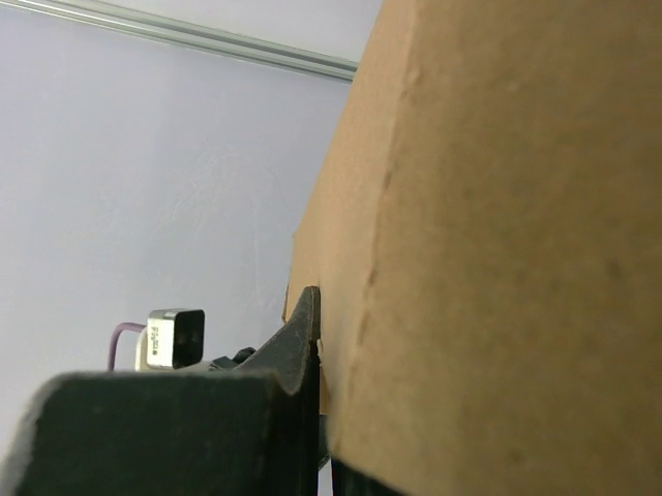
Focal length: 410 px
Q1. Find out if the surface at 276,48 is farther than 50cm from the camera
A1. yes

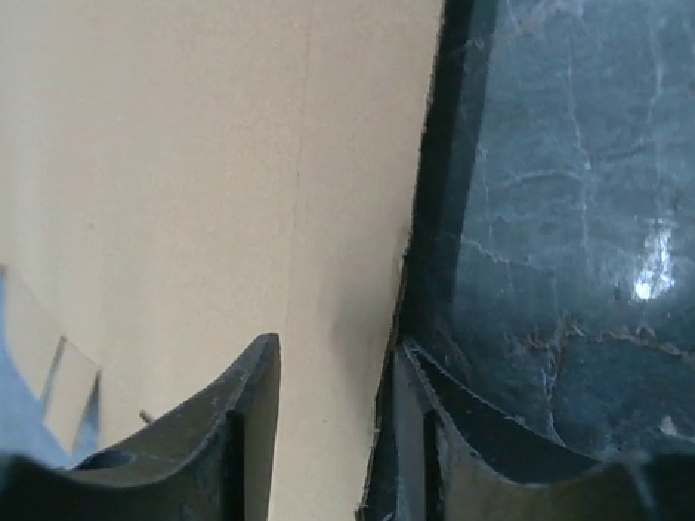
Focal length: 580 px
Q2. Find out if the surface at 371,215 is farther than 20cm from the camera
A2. no

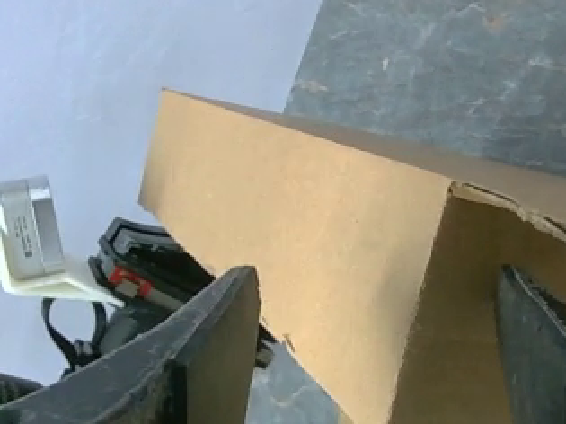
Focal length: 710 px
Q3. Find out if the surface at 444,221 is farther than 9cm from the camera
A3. yes

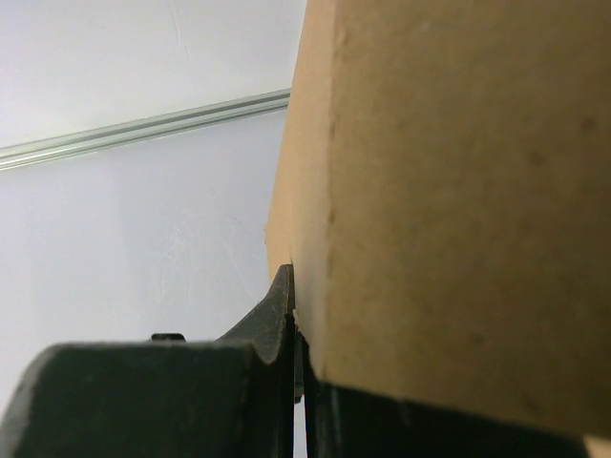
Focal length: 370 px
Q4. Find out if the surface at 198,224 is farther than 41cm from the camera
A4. yes

